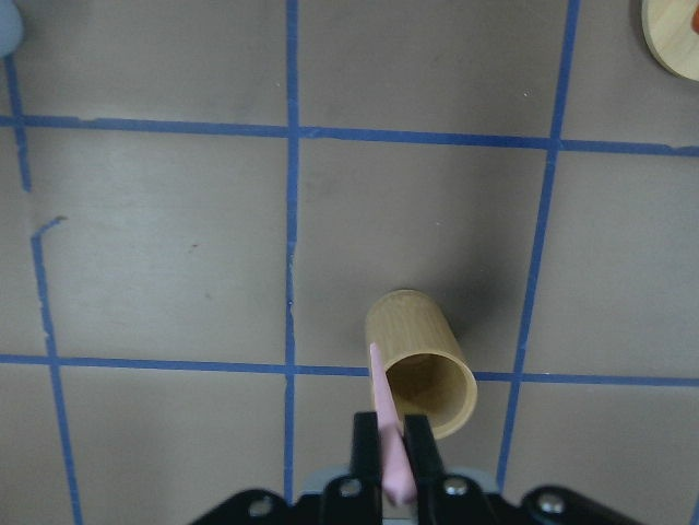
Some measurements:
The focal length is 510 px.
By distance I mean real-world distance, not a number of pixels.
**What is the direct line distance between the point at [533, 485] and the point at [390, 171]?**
~15.3 inches

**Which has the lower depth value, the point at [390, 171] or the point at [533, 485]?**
Closer: the point at [390, 171]

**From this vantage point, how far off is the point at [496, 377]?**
Maybe 20.9 inches.

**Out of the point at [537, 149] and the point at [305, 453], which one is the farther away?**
The more distant is the point at [305, 453].

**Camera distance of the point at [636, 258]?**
The depth is 19.4 inches.

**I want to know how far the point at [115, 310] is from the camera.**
I'd estimate 19.9 inches.

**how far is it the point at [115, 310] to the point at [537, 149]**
I get 17.1 inches.

